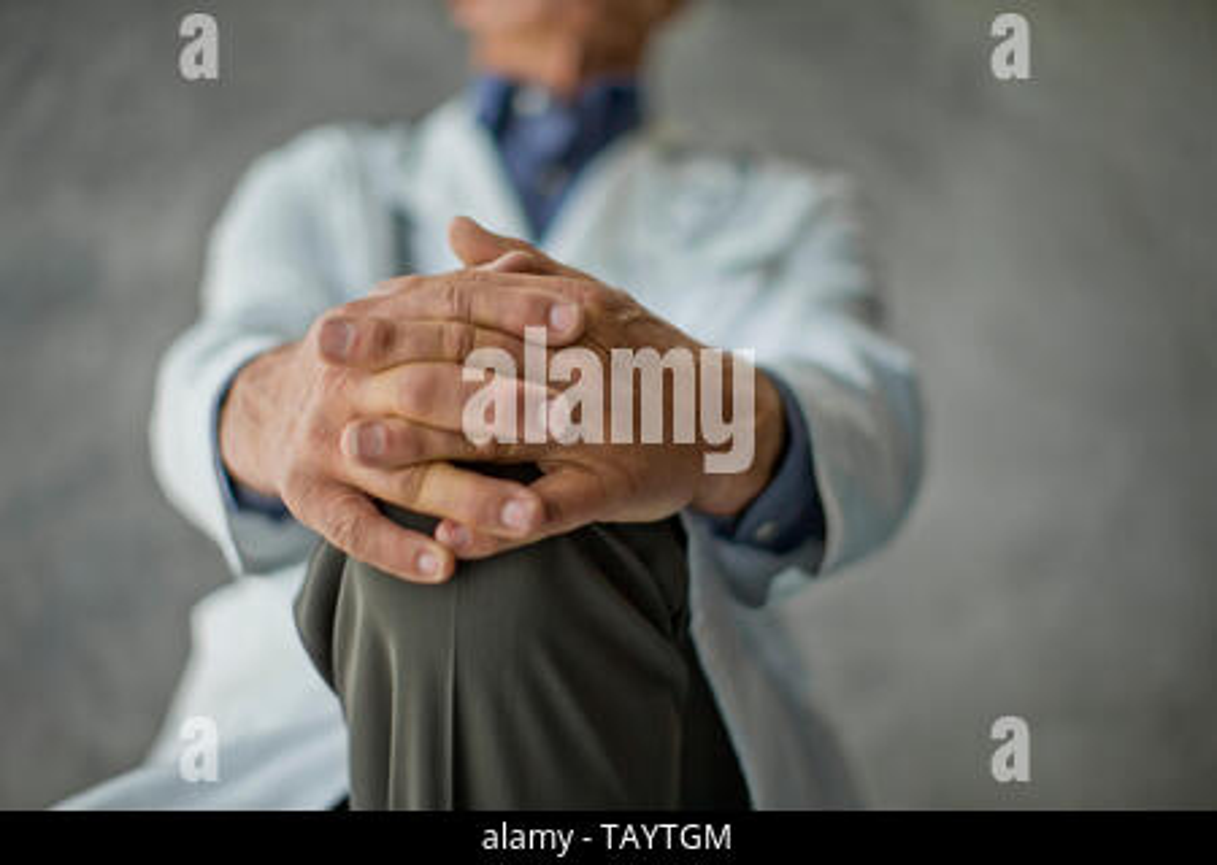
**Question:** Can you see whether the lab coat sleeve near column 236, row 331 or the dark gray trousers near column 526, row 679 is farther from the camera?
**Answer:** lab coat sleeve

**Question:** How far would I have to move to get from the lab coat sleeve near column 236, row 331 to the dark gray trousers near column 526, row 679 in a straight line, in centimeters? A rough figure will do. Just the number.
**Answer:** 29

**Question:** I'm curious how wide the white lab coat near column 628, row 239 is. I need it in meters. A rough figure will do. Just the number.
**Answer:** 0.44

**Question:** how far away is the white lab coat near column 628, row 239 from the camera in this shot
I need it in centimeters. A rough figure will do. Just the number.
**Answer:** 100

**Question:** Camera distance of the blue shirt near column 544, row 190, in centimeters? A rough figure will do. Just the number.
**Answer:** 103

